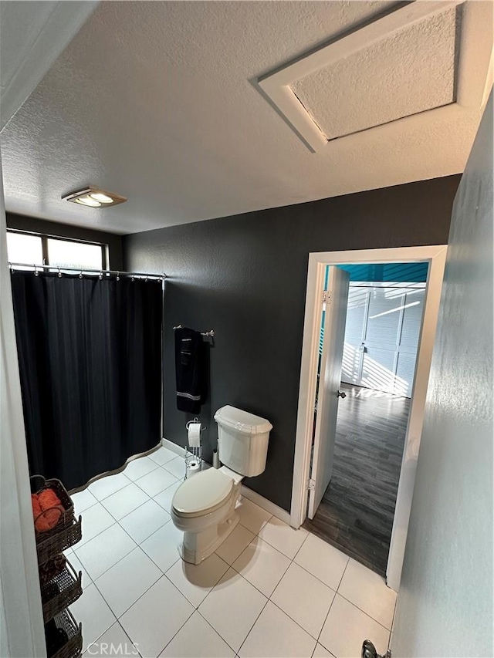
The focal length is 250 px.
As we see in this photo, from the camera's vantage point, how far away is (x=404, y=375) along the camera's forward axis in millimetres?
4633

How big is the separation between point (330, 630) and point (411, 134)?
2.32 m

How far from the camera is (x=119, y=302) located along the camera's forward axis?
7.56ft

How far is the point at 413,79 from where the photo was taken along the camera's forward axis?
0.69 metres

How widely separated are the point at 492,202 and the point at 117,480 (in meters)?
2.94

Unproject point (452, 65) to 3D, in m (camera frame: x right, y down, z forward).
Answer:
(0.52, -0.67, 0.64)

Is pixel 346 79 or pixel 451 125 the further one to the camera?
pixel 451 125

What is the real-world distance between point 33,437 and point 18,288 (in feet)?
3.57

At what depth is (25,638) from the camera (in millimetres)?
610

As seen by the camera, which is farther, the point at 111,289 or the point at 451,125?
the point at 111,289

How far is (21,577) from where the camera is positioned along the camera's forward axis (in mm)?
598

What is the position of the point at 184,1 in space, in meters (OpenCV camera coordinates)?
(-0.13, -0.67, 0.52)

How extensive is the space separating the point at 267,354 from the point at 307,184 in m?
1.14

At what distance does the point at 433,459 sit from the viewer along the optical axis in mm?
616

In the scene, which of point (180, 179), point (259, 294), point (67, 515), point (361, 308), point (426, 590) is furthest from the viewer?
point (361, 308)

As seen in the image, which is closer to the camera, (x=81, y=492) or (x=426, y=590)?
(x=426, y=590)

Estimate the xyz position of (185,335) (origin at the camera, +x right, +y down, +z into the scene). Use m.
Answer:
(-0.56, 0.06, 2.30)

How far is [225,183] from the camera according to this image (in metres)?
1.40

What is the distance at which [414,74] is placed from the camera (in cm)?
68

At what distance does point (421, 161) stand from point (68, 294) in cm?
236

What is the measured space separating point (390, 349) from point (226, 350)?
12.8 feet

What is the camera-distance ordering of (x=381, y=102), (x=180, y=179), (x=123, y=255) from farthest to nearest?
(x=123, y=255)
(x=180, y=179)
(x=381, y=102)

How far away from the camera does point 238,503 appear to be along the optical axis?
6.98ft
